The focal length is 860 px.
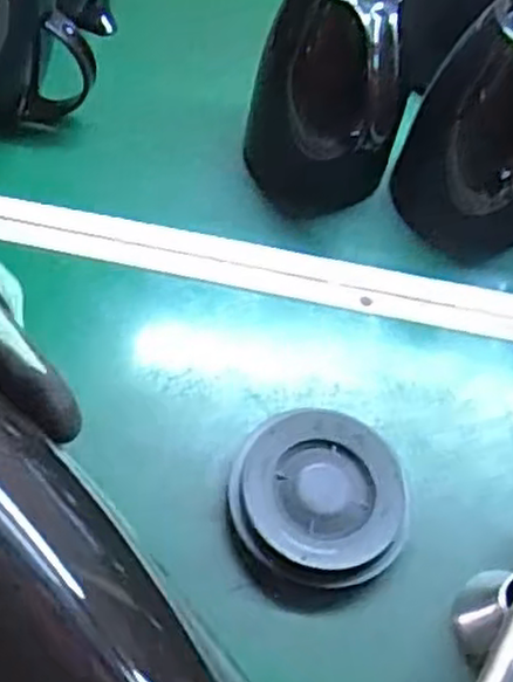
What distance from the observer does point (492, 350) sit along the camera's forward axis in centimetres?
68.4

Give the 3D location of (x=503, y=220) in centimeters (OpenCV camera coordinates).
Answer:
(21.2, -10.4, 74.7)

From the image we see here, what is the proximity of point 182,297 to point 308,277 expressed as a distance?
104 mm

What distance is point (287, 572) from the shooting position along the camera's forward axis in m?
0.565

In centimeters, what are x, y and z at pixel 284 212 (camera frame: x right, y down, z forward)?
(2.4, -11.3, 75.0)

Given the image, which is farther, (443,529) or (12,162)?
(12,162)

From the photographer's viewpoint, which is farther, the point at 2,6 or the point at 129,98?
the point at 129,98

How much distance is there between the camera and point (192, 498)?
1.930ft

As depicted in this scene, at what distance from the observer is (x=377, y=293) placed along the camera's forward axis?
700 millimetres

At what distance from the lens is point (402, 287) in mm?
704

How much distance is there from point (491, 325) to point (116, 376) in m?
0.299

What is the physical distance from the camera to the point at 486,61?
2.067ft

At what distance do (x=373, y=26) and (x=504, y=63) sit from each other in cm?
10.1

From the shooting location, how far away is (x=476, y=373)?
66.7cm

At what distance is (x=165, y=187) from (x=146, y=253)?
8.5 cm

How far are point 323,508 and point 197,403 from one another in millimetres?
127

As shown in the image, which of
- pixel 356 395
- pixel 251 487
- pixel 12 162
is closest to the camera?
pixel 251 487

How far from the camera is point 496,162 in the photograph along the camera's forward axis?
652 millimetres

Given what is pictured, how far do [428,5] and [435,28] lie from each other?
0.027 m

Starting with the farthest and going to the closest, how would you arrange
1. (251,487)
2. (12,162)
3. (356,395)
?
1. (12,162)
2. (356,395)
3. (251,487)

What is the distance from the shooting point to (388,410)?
65.0 centimetres

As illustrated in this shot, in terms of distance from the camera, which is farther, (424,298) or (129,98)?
(129,98)

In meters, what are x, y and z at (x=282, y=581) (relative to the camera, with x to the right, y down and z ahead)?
(0.016, 0.155, 0.567)
